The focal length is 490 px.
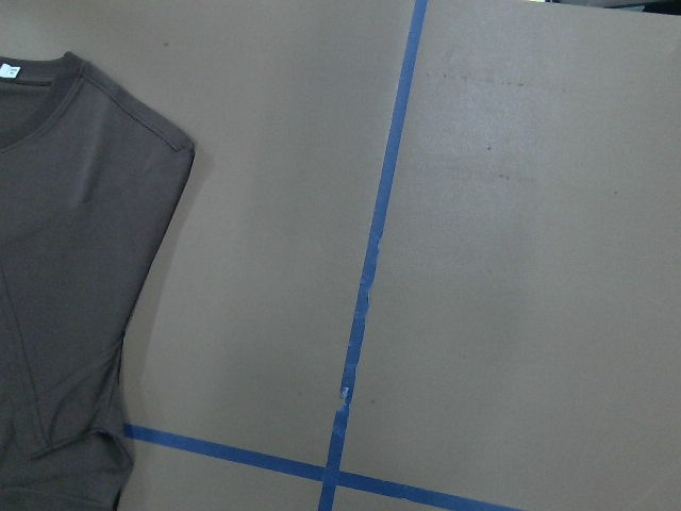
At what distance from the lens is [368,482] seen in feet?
1.150

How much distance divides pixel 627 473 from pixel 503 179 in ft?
0.739

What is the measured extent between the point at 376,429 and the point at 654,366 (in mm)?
203

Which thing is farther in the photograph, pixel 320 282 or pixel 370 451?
pixel 320 282

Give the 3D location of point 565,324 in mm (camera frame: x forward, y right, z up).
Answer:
(359, 163, -51)

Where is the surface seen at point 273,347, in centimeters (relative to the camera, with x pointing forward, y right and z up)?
(37.5, -5.2, -7.1)

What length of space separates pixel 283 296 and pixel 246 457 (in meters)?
0.121

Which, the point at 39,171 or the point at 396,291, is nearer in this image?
the point at 396,291

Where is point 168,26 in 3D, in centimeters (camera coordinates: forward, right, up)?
(44.0, -15.5, 20.4)

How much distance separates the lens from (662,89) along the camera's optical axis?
15.26 inches

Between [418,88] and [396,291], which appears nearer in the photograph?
[396,291]

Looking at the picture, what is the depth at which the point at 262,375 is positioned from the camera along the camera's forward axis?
37.2 centimetres

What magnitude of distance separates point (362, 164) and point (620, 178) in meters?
0.199

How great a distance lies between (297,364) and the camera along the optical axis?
0.371 metres

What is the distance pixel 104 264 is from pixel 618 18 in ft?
1.530

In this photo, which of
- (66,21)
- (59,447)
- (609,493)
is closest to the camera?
(609,493)

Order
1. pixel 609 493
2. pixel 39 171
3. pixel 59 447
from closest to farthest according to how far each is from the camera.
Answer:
pixel 609 493, pixel 59 447, pixel 39 171

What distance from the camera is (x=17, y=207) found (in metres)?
0.418

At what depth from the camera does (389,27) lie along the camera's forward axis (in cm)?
42.0

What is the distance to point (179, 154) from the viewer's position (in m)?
0.410

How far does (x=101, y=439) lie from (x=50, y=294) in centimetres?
12.4

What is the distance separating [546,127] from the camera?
1.279ft

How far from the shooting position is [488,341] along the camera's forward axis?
362mm
